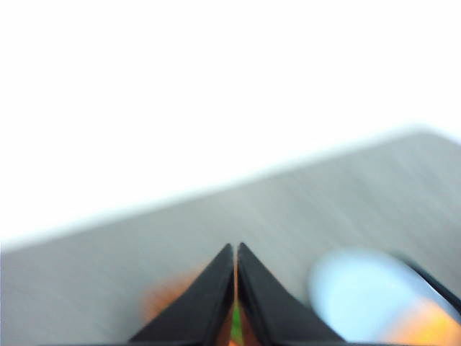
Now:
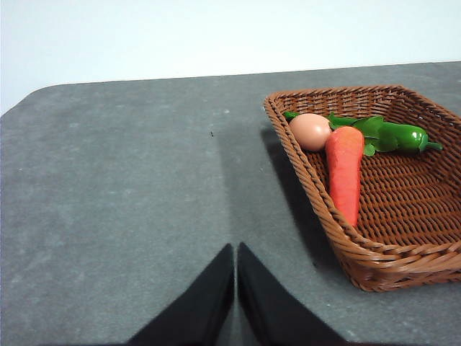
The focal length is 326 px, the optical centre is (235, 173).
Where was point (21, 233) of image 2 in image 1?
out of view
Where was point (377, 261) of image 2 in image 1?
out of view
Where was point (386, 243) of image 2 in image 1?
out of view
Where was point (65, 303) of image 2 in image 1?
out of view
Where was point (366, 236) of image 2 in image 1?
out of view
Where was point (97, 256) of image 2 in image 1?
out of view
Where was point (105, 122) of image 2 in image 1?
out of view
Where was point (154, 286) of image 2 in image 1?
out of view
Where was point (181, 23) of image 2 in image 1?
[44, 185]
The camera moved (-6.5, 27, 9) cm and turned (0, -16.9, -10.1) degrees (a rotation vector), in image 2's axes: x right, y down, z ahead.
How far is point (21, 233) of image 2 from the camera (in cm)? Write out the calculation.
Same point in image 1: out of view, so can't triangulate
Depth by eye ≈ 31.1 cm
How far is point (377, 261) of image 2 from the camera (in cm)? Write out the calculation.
Same point in image 1: out of view, so can't triangulate
Depth by eye ≈ 19.1 cm
